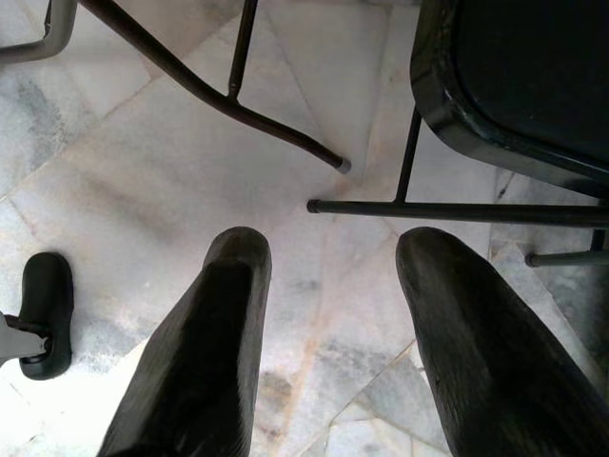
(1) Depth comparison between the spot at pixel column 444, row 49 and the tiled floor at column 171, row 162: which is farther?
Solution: the tiled floor at column 171, row 162
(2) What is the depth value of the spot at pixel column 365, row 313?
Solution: 66.8 centimeters
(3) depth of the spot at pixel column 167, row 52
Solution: 41.7 centimeters
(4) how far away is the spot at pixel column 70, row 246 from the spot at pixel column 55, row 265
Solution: 3.6 centimeters
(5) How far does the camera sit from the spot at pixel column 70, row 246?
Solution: 62.6 centimeters
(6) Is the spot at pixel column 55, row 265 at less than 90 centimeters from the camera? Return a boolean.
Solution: true
